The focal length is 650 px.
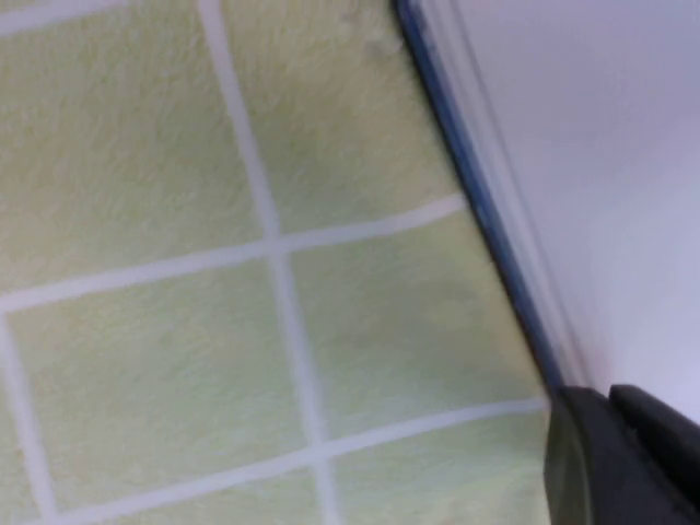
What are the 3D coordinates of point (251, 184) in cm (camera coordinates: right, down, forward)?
(-1.8, -1.5, 11.8)

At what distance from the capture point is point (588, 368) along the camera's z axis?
0.132 m

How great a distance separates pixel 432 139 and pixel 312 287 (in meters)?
0.035

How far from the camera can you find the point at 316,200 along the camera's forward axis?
0.120 m

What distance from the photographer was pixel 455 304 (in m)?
0.126

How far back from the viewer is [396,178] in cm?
12.0

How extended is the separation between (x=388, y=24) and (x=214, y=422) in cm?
8.1

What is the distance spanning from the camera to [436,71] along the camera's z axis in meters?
0.117

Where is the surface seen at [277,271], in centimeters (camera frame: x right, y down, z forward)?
(-1.4, 0.1, 12.2)

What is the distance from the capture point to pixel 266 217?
0.120 m

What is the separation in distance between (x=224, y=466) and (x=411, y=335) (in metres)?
0.045

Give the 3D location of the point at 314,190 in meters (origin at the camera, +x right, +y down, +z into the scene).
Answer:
(-0.007, -0.014, 0.119)

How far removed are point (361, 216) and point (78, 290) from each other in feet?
0.175

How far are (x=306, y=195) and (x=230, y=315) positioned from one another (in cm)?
2.7

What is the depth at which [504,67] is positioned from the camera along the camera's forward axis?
11.8 centimetres

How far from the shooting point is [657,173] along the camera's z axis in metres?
0.125

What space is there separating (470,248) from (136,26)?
2.78 inches

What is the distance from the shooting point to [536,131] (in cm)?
12.1
